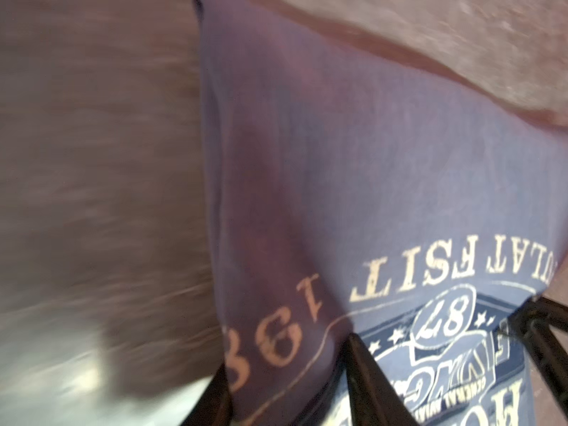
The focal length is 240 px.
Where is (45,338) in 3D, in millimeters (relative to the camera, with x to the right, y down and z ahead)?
(-70, 35, 76)

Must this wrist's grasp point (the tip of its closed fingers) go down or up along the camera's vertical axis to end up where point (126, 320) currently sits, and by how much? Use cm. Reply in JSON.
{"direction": "up", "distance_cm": 1.7}

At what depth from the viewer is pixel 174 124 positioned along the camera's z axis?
0.261ft

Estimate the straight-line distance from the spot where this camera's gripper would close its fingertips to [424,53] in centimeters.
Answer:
13.9

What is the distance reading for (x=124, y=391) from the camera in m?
0.086

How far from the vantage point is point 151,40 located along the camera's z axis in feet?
0.243

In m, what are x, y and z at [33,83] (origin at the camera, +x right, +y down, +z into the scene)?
(-0.065, -0.031, 0.066)

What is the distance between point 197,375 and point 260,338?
0.119 ft

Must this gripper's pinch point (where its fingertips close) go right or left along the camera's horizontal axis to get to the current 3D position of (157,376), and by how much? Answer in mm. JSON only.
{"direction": "left", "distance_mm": 51}

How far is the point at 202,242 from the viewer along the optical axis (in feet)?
0.291

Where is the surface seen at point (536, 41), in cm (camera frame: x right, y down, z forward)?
(17.6, -11.2, 15.5)

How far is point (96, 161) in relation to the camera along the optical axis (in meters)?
0.074

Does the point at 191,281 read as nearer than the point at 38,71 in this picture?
No

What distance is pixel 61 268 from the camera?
74mm

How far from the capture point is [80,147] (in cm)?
7.2

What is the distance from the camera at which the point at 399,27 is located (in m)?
0.105

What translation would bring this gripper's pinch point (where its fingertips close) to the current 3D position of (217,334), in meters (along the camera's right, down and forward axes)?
(-0.031, -0.006, 0.002)

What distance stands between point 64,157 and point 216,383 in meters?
0.074

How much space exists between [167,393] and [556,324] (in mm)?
214

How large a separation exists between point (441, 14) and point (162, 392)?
20.0cm

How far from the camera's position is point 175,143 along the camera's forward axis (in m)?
0.080

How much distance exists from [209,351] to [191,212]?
52 millimetres

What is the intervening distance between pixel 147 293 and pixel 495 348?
21.9cm
